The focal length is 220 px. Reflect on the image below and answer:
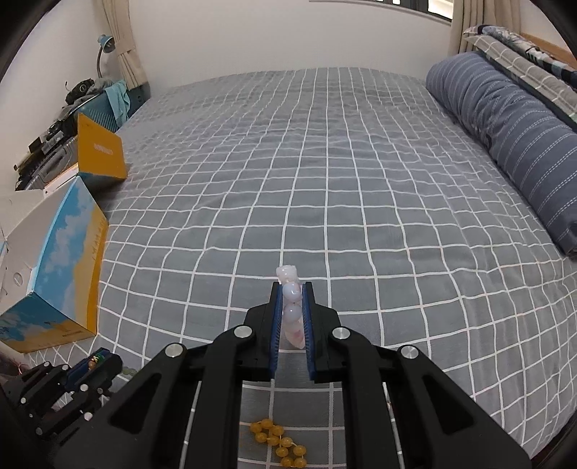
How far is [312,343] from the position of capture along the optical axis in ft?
0.235

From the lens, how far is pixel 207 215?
29.8 centimetres

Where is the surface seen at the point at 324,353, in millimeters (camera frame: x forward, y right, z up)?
(67, 10, -40)

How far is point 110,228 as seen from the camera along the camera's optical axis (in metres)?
0.297

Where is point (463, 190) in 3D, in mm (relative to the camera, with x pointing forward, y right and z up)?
(310, 305, 81)

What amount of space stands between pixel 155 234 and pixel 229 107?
59.2 centimetres

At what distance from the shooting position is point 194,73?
0.863 meters

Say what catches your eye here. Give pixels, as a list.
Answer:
- pale pink bead bracelet (291,310)
- lamp (103,43)
- yellow bracelet (280,446)

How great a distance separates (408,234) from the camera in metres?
0.252

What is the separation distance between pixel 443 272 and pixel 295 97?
70.7 cm

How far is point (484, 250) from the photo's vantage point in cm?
22.0

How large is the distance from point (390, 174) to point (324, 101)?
1.453ft

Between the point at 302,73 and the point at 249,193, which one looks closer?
the point at 249,193

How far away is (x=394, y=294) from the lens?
0.206m

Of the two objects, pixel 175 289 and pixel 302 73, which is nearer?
pixel 175 289

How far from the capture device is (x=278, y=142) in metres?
0.447

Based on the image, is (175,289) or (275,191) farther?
(275,191)

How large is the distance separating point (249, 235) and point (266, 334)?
0.200 m
